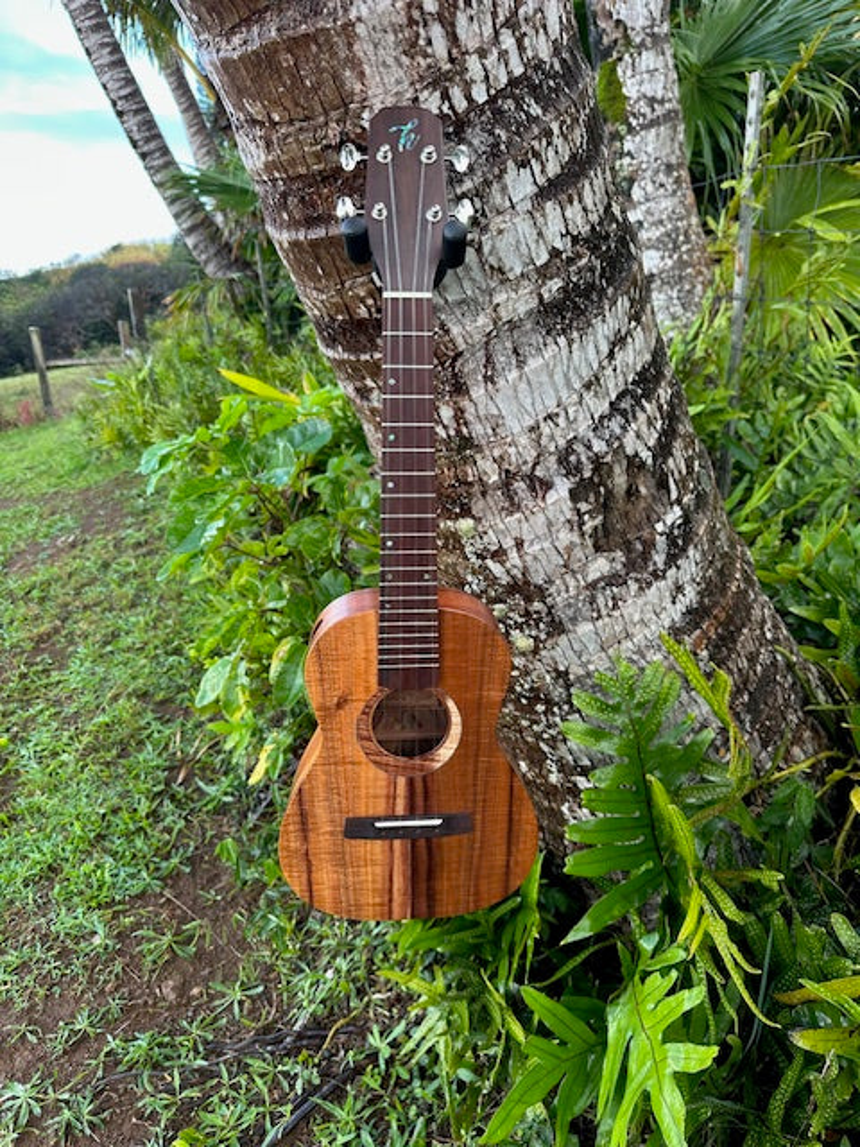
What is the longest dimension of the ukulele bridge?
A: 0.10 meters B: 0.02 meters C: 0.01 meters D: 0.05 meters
A: 0.10 meters
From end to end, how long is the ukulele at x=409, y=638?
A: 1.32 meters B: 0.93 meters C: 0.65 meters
C: 0.65 meters
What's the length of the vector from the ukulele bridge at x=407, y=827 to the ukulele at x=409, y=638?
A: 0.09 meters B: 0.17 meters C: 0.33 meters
B: 0.17 meters
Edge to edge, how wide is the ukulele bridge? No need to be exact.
0.02 meters.
